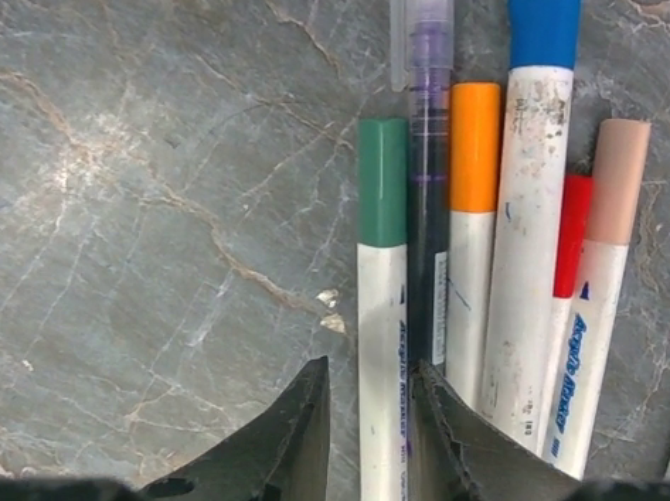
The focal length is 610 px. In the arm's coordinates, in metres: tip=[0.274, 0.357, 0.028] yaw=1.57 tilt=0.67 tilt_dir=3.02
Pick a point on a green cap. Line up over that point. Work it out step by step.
Green cap: at (381, 130)
Spot straight below the gripper: (366, 357)
Offset right in the image ≈ 0.003 m
Offset up in the image ≈ 0.057 m
Image right, in the arm's axes = (cos(yaw), sin(yaw)) = (cos(1.57), sin(1.57)) = (0.001, 1.000)
Image up, in the arm's axes = (-sin(yaw), cos(yaw)) = (-1.000, 0.001)
Move = offset right · image right + offset up · image up = 0.003 · (0.001, 1.000) + 0.057 · (-1.000, 0.001) = (-0.057, 0.003) m
New position = tip + move = (0.274, 0.357) + (-0.057, 0.003) = (0.217, 0.360) m
Distance to move = √((-0.057)² + 0.003²) = 0.057 m
Lined up before the move (within 0.02 m)? 0.057 ≥ 0.02, so no
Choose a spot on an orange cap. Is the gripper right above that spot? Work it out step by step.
Orange cap: at (473, 95)
Spot straight below the gripper: (366, 357)
Offset right in the image ≈ 0.024 m
Offset up in the image ≈ 0.065 m
Image right, in the arm's axes = (cos(yaw), sin(yaw)) = (cos(1.57), sin(1.57)) = (0.001, 1.000)
Image up, in the arm's axes = (-sin(yaw), cos(yaw)) = (-1.000, 0.001)
Move = offset right · image right + offset up · image up = 0.024 · (0.001, 1.000) + 0.065 · (-1.000, 0.001) = (-0.065, 0.024) m
New position = tip + move = (0.274, 0.357) + (-0.065, 0.024) = (0.209, 0.381) m
Distance to move = √((-0.065)² + 0.024²) = 0.069 m
Lined up (within 0.02 m)? 0.069 ≥ 0.02, so no
